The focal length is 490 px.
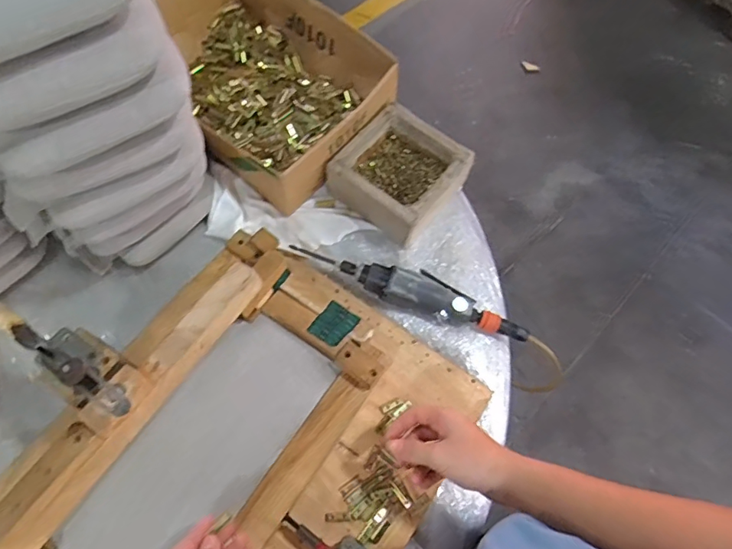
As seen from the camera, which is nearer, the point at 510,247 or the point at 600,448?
the point at 600,448

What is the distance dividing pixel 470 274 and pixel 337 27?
479 millimetres

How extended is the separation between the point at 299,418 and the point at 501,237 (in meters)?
1.26

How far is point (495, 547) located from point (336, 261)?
1.441 feet

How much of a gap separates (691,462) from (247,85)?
1.47 metres

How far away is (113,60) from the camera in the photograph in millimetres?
438

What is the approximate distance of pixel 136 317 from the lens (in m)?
0.70

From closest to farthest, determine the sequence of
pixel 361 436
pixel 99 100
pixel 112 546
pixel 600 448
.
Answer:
pixel 99 100
pixel 112 546
pixel 361 436
pixel 600 448

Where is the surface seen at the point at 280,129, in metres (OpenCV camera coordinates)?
(-0.150, -0.255, 0.866)

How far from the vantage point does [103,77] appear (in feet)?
1.45

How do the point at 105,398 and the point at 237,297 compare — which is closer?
the point at 105,398

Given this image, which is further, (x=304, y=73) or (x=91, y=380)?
(x=304, y=73)

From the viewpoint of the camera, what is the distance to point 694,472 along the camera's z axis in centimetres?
133.7

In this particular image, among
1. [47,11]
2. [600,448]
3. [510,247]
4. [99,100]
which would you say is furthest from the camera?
[510,247]

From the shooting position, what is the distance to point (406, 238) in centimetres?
73.1

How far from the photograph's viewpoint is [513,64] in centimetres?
220.0

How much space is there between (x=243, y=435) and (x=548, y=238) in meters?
1.39

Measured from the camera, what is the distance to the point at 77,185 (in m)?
0.52

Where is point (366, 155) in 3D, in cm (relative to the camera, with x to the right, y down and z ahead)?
(0.1, -19.3, 79.9)

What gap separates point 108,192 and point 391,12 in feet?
5.13

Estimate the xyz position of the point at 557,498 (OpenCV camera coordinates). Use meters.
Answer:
(0.178, 0.208, 0.457)

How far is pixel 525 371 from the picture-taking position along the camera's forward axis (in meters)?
1.49

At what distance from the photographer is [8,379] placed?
67.9 centimetres
